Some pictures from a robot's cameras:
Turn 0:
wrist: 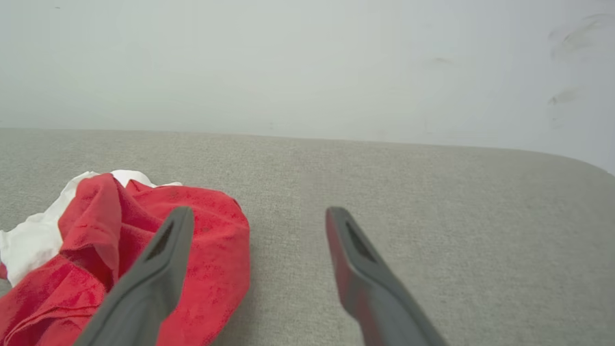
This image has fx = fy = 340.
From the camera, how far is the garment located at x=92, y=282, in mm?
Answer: roughly 183 mm
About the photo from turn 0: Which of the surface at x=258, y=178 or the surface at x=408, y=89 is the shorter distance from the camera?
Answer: the surface at x=258, y=178
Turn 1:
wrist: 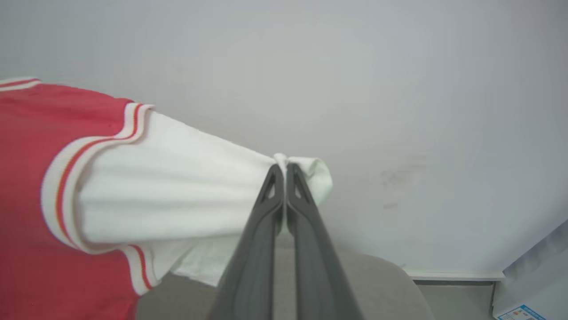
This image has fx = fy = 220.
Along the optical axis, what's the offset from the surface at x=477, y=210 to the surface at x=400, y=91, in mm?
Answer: roughly -153 mm
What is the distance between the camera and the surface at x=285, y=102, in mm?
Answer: roughly 373 mm
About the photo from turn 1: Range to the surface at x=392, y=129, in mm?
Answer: roughly 402 mm
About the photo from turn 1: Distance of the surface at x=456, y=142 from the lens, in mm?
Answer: roughly 418 mm
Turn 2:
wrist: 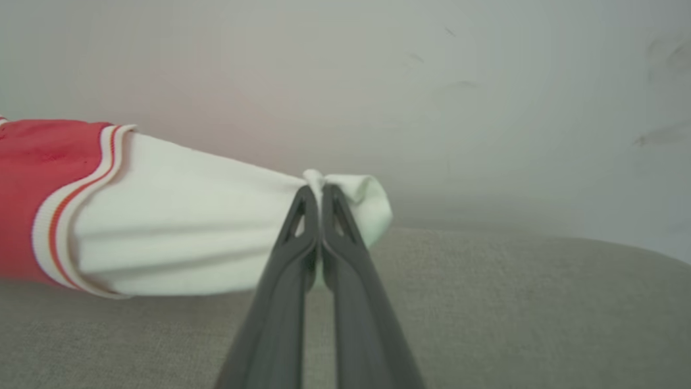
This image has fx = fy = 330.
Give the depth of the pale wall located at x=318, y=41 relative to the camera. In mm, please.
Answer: roughly 292 mm
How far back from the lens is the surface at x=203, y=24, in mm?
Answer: roughly 279 mm
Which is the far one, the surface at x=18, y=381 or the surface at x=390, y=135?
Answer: the surface at x=390, y=135
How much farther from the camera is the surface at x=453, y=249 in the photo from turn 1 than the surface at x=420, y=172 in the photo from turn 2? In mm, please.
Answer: 202 mm
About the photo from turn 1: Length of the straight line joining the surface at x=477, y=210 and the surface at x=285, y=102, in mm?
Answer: roughly 549 mm
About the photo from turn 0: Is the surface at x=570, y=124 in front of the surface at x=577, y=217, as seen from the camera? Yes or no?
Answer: no
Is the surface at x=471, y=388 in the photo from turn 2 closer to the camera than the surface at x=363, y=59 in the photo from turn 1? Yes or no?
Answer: yes
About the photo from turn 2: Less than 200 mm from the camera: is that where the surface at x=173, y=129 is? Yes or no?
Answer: no
